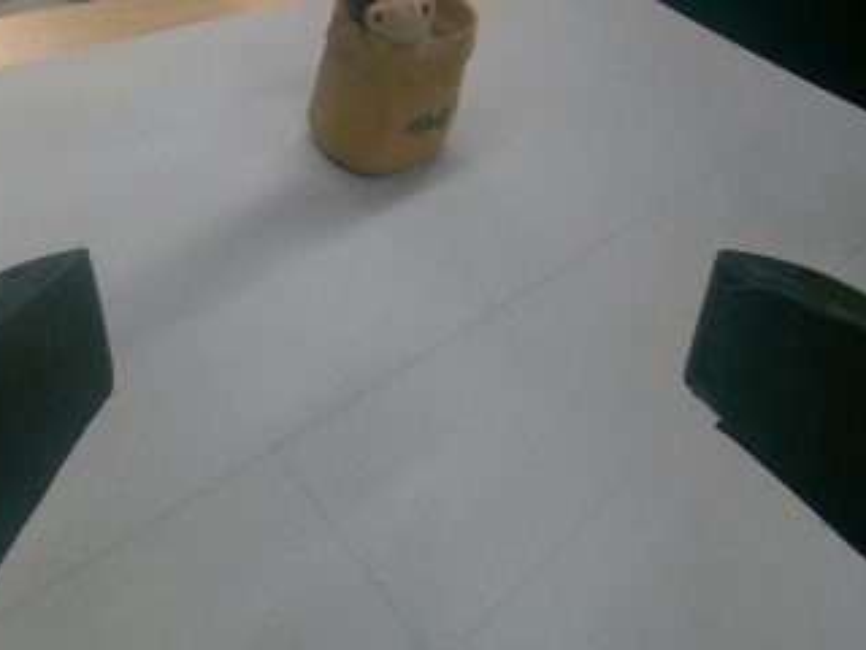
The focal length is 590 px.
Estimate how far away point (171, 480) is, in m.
0.212
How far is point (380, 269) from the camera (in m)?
0.292
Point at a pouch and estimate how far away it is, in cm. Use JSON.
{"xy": [391, 90], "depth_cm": 29.1}
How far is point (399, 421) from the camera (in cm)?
24.1
